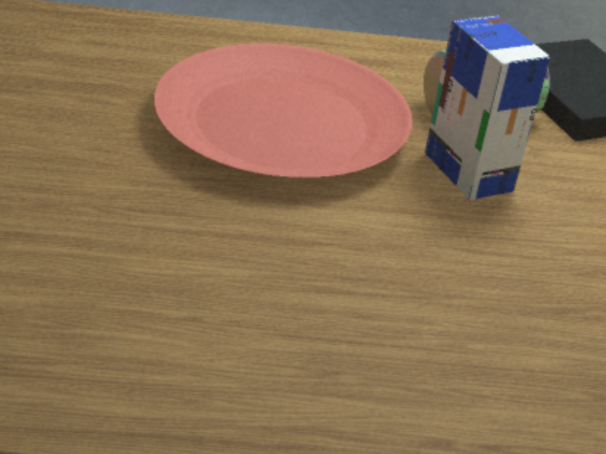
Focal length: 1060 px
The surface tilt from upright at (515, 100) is 0°.
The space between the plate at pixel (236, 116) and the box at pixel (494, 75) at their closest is 17 mm.
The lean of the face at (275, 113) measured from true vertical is 90°.
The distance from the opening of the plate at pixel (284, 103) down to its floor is 19 mm.
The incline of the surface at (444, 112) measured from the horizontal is 90°.
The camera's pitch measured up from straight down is 53°.
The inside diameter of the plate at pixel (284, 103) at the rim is 249 mm.
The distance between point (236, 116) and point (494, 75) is 267 mm.
